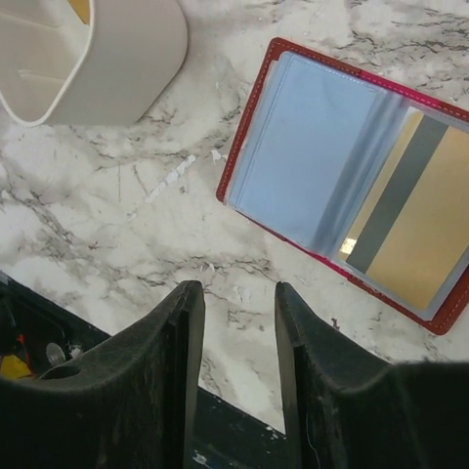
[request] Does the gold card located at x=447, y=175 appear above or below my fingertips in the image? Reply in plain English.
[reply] The gold card located at x=447, y=175 appears above the fingertips in the image.
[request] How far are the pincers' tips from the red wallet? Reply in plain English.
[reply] Distance from the fingertips to the red wallet: 11.5 cm.
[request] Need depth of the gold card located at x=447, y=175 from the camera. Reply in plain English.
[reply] The camera depth at the gold card located at x=447, y=175 is 19.8 cm.
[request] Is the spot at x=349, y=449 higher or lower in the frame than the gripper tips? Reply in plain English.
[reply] In the frame, the spot at x=349, y=449 appears lower than the gripper tips.
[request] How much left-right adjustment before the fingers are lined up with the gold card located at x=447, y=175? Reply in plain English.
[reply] Laterally, the gold card located at x=447, y=175 lies away from the gripper tips by 9.7 cm right.
